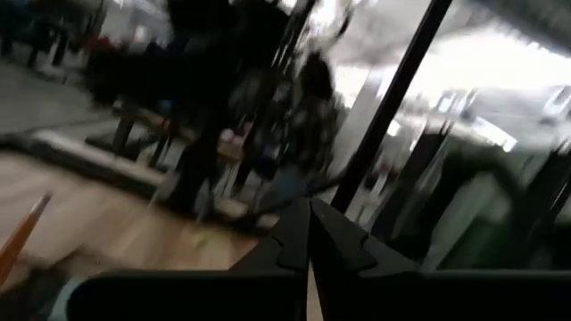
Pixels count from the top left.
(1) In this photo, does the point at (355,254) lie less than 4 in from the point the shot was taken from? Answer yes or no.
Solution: yes
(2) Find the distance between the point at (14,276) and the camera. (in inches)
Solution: 13.2 in
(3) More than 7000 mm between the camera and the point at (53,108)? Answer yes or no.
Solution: no
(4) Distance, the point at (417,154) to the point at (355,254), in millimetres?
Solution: 3262 mm
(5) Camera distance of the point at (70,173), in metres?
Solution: 0.619 m
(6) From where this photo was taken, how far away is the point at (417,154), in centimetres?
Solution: 303.2 cm
